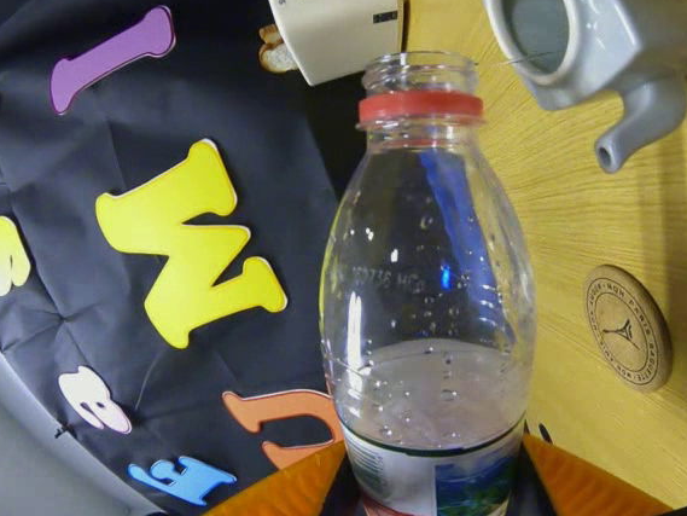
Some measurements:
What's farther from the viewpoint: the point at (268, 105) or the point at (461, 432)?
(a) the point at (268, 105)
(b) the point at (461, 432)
(a)
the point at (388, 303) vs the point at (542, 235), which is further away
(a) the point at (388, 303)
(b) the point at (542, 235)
(b)
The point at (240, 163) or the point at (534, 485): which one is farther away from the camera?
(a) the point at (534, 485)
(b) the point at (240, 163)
(b)
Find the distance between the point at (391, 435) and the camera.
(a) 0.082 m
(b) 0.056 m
(a)
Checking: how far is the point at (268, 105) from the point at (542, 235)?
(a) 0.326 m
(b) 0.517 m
(b)
